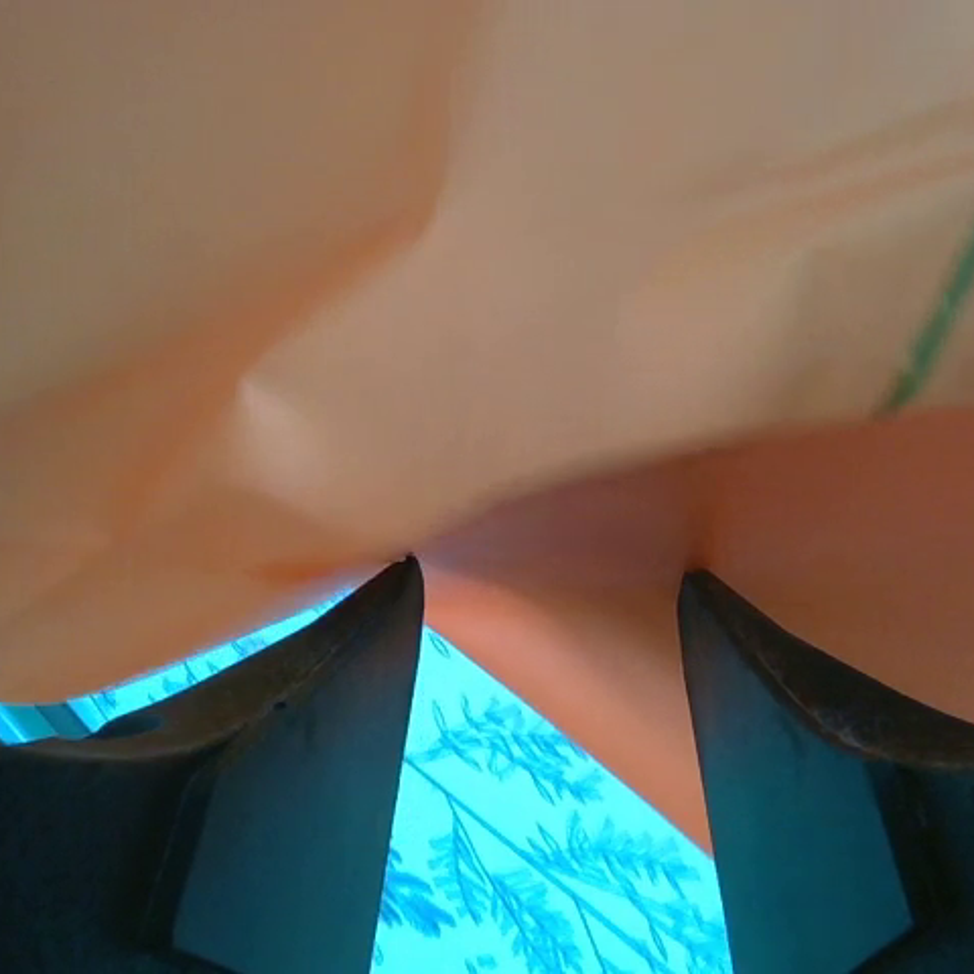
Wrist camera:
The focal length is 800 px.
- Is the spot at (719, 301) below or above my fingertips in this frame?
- above
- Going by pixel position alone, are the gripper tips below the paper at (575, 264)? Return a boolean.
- true
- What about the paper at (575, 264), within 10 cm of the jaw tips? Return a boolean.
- true
